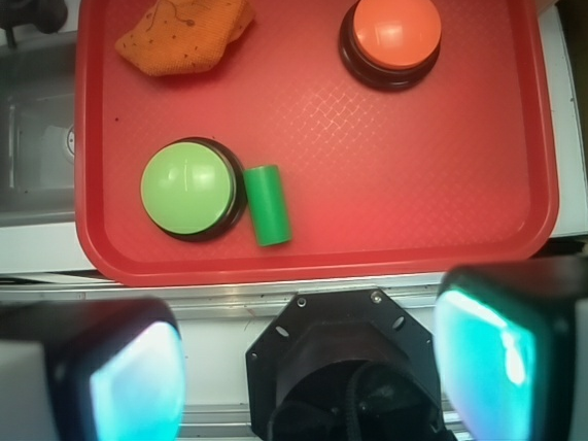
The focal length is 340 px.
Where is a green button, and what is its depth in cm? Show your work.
Pixel: (186, 178)
Opposite edges: (153, 221), (218, 156)
Apparent span = sqrt((218 - 153)^2 + (221 - 156)^2) = 92 px
True span: about 6.9 cm
Depth = focal length * true span / apparent span = 340 * 6.9 / 92 = 25.5 cm
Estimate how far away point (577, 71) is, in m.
0.298
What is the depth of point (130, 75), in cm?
28.6
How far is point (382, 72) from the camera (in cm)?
26.6
